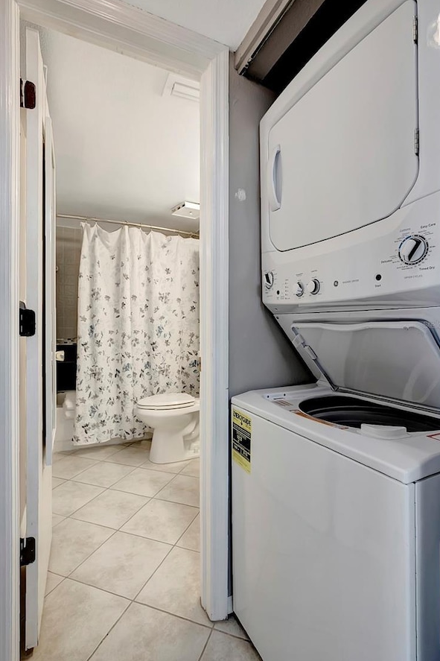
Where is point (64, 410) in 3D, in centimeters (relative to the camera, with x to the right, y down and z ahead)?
(-137, 70, 305)

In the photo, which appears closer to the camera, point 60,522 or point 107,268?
point 60,522

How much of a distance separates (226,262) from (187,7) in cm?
86

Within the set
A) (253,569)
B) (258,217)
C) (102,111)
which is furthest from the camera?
(102,111)

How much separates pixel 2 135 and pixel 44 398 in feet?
2.91

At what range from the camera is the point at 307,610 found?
2.88 ft

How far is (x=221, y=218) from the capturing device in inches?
50.9

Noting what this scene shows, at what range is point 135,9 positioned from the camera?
115 centimetres

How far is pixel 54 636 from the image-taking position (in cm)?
127

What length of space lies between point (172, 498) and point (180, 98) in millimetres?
2321

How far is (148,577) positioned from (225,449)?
77 centimetres

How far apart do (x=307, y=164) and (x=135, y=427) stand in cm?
273

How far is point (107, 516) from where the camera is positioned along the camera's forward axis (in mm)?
2047

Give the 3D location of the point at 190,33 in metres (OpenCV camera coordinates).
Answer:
(-0.11, -1.08, 1.23)

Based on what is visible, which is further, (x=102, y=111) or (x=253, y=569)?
(x=102, y=111)

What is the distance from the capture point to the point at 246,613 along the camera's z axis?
47.7 inches

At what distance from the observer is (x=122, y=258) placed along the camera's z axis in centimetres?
312

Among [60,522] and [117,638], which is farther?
[60,522]

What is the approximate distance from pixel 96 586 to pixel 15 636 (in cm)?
50

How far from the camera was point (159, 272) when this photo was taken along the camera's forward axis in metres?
3.31

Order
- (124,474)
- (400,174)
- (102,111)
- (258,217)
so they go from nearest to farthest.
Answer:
1. (400,174)
2. (258,217)
3. (102,111)
4. (124,474)

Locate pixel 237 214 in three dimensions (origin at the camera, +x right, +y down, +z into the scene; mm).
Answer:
(68, -457, 1342)

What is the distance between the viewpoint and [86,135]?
205 cm
